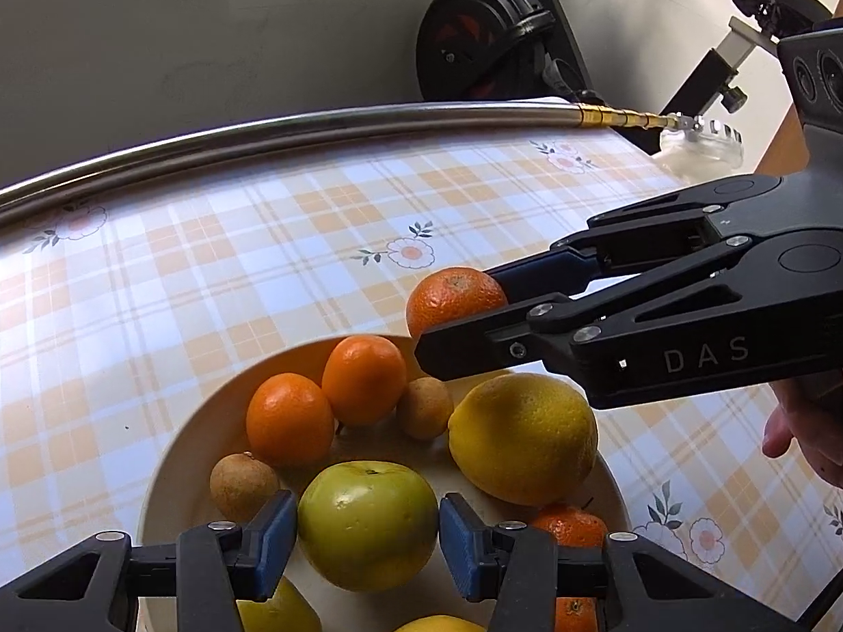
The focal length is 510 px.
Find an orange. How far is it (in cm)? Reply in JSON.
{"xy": [365, 378], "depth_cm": 21.1}
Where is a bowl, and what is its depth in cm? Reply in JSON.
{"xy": [178, 501], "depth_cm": 18.3}
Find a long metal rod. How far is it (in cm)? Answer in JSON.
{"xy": [7, 205], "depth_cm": 28.3}
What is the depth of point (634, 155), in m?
0.486
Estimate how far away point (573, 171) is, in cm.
42.6
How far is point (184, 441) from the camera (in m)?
0.191
